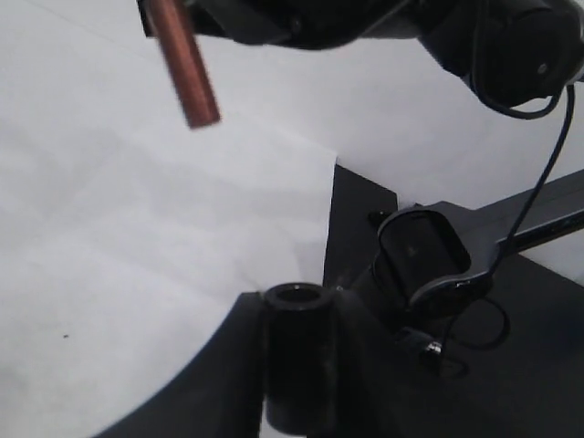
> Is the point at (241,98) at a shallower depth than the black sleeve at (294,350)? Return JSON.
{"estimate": false}
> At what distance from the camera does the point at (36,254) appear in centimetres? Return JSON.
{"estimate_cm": 40}
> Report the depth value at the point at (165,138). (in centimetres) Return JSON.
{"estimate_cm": 57}
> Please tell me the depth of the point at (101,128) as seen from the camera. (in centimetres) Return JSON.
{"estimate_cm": 54}
